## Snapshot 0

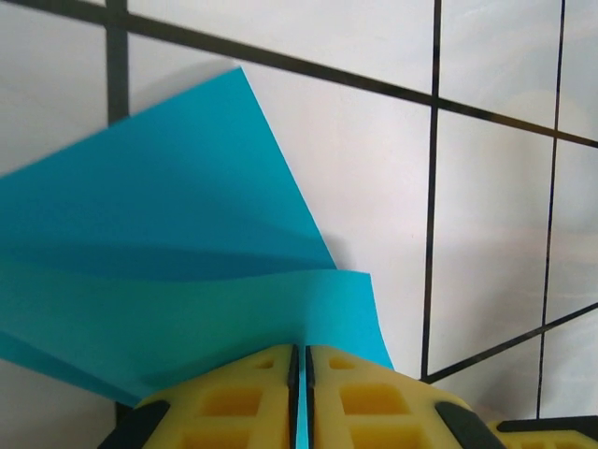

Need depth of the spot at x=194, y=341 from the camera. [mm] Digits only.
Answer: 77
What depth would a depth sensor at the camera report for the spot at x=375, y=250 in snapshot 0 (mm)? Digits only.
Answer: 115
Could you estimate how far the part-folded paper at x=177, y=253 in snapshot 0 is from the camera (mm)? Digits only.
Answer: 79
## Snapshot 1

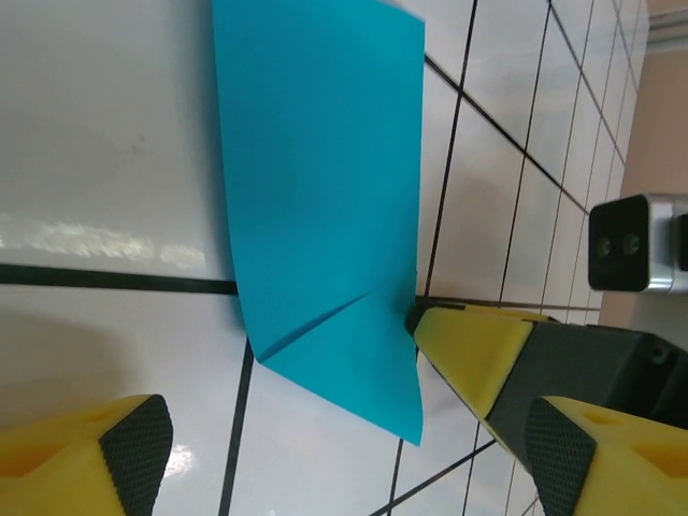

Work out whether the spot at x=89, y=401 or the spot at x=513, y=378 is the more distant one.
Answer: spot at x=513, y=378
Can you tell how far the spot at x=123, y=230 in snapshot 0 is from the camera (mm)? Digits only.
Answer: 72
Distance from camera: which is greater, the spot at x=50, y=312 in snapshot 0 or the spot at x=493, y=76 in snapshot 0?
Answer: spot at x=493, y=76 in snapshot 0
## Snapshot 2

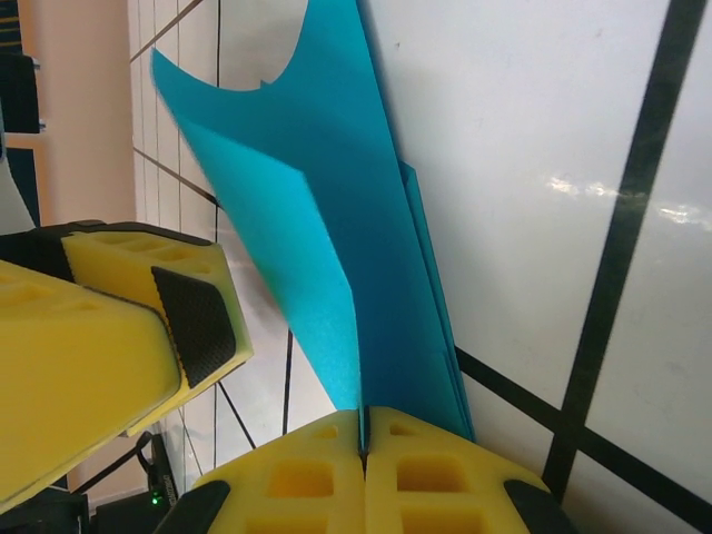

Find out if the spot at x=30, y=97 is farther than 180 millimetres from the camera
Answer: no
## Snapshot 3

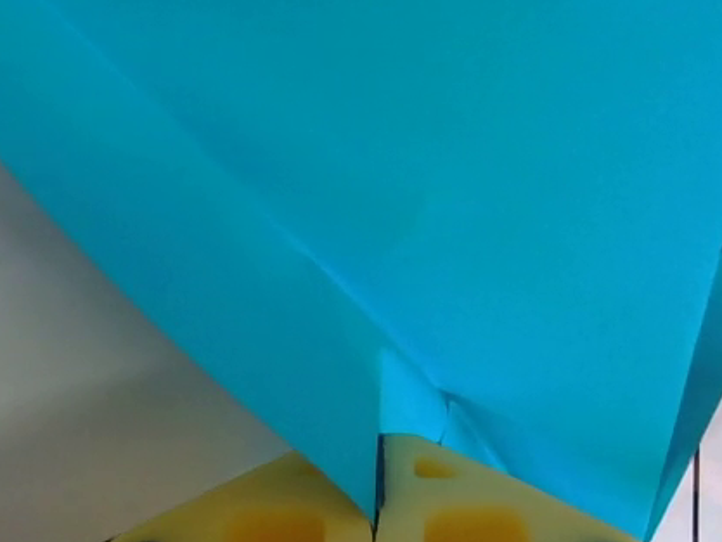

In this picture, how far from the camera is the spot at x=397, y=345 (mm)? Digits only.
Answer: 97
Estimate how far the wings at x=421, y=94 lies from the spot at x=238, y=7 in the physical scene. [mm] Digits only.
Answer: 22
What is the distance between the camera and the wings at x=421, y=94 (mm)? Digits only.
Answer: 75
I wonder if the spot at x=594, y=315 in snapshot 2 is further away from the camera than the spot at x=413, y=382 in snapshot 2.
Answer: no
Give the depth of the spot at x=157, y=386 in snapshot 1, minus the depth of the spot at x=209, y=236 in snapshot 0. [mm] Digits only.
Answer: 22
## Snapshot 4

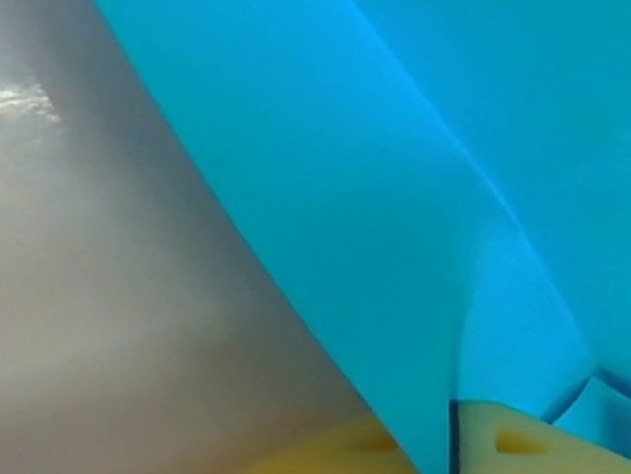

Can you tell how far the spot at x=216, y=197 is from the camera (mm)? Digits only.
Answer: 77
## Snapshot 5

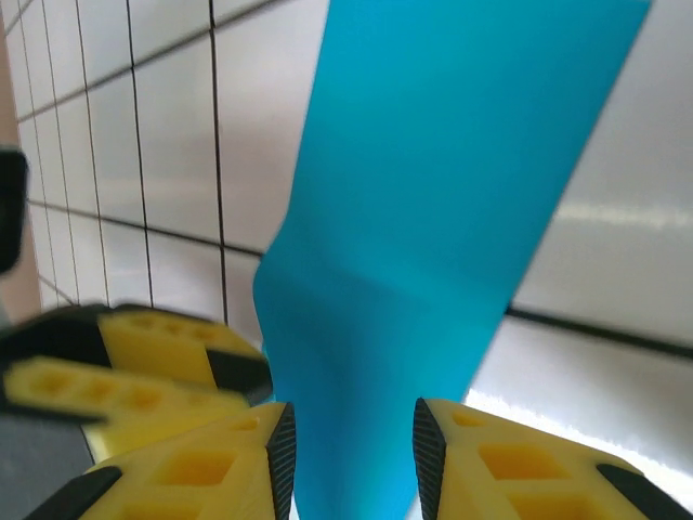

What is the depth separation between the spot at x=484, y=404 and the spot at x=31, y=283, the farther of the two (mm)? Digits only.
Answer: 468
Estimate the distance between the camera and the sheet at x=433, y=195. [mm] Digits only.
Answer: 123
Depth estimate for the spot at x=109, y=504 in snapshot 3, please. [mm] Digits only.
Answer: 90
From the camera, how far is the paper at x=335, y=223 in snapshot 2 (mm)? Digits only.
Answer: 100
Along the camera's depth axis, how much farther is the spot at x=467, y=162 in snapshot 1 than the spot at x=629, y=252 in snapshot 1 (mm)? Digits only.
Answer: 37
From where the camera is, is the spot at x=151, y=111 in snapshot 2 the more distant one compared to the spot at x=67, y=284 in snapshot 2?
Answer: yes
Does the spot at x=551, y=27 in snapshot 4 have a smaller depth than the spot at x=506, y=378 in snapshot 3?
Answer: yes
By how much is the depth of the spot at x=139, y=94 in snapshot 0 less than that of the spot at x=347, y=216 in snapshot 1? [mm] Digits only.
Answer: 75
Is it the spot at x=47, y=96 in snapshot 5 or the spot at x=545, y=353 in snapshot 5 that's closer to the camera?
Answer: spot at x=545, y=353 in snapshot 5
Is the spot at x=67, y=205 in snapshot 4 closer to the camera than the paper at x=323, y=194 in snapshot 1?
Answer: yes
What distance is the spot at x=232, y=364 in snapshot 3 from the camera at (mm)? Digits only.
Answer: 75
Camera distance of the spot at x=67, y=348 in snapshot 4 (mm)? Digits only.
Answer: 78
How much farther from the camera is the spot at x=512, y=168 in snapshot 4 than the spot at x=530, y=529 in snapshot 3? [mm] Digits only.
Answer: 22
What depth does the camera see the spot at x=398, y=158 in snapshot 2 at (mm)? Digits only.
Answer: 95
